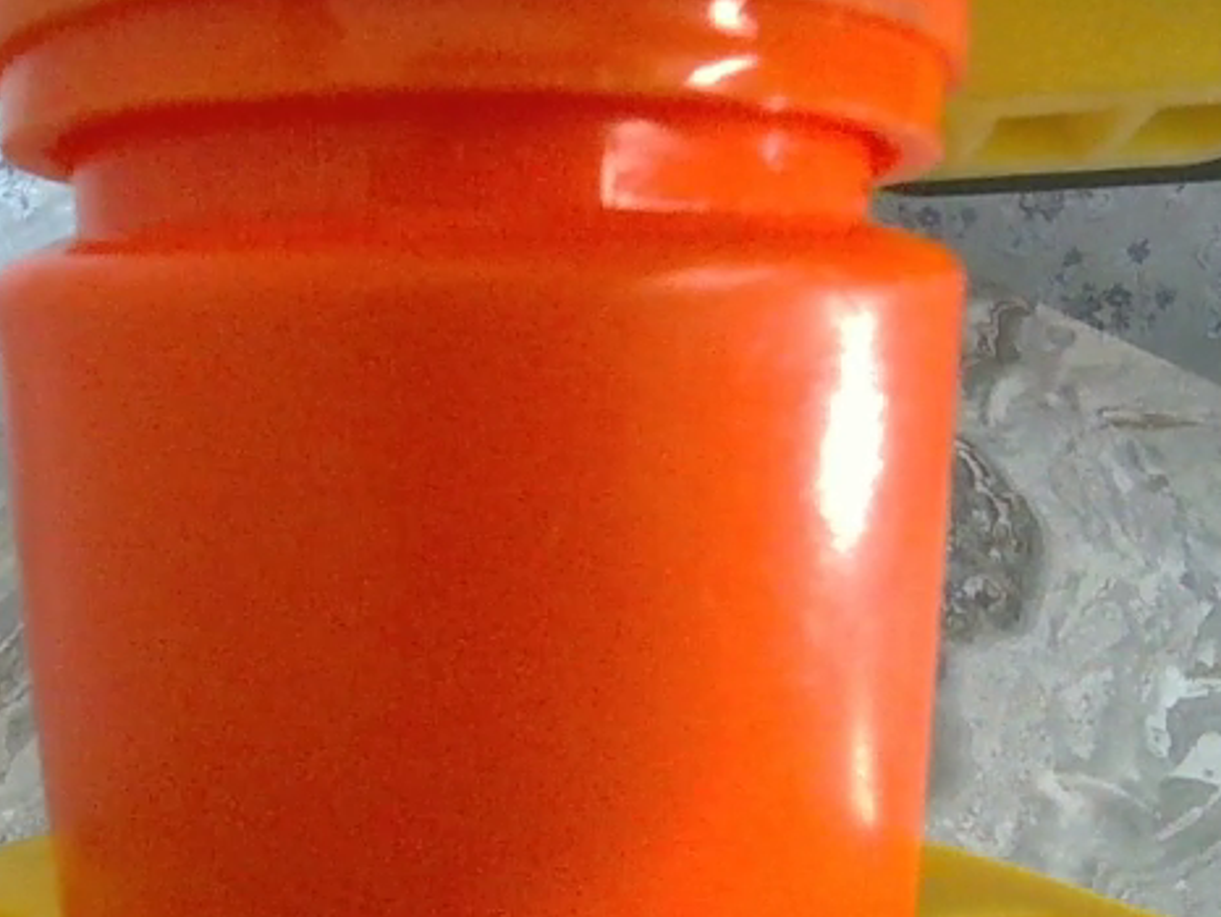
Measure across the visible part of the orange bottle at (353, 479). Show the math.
Real span ~ 5.0 cm
Edge pixels: (14, 479), (947, 479)
Span in the image = 947 - 14 = 933 px
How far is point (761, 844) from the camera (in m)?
0.051
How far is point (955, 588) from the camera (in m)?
0.433
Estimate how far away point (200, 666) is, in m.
0.049
